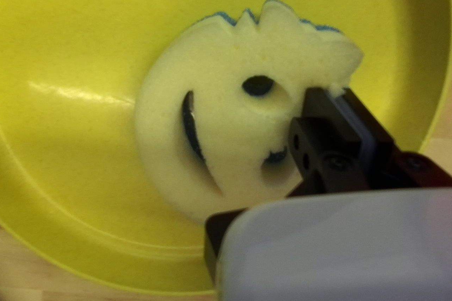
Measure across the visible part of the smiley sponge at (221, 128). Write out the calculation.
True size ≈ 10.6 cm
Edge pixels: (180, 210), (285, 5)
Size in pixels = √((285 − 180)² + (210 − 5)²) = 230 px
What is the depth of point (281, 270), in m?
0.066
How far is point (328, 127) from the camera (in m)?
0.131
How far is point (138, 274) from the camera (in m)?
0.204
